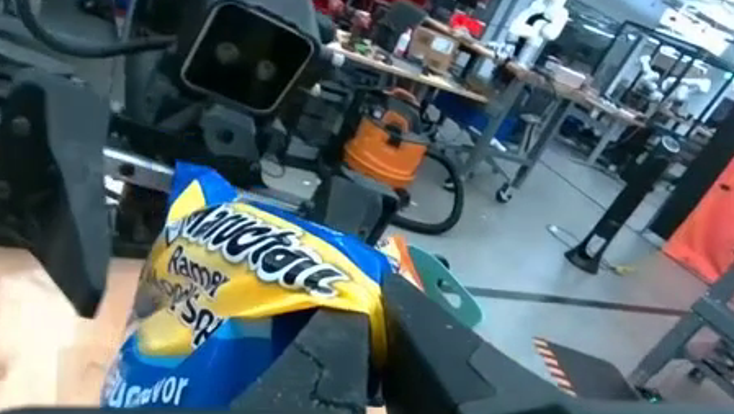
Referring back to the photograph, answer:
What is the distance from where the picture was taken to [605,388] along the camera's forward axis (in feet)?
8.31

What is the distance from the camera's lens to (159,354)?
101 millimetres

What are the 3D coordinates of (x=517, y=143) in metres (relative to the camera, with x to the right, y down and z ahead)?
(1.108, -0.476, 4.088)

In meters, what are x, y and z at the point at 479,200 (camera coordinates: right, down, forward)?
(0.802, -0.046, 3.940)

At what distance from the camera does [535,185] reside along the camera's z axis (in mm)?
4853

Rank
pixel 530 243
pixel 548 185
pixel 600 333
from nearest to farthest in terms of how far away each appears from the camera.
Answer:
pixel 600 333 < pixel 530 243 < pixel 548 185

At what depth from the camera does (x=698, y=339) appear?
3.03m

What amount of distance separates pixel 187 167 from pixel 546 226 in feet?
13.75

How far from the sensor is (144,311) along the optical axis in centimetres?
11.1

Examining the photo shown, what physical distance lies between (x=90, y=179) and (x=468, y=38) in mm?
3908

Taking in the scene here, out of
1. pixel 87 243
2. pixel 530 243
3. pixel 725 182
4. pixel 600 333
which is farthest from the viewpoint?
pixel 725 182

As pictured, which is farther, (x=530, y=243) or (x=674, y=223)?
(x=674, y=223)

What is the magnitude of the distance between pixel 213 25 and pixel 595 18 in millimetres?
5672

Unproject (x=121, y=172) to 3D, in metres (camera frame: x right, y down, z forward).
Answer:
(-0.094, -0.013, 0.194)

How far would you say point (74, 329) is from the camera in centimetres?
43.8

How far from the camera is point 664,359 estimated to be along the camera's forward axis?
270.3cm

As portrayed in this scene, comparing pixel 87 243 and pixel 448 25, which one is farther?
pixel 448 25

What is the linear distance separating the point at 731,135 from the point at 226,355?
4.77 m

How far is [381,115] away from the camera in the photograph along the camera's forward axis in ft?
9.91

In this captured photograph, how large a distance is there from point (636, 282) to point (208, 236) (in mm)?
4253

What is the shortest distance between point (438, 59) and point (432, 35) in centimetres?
16.8

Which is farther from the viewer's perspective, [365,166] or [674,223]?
[674,223]

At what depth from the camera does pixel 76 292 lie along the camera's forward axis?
4.98 inches
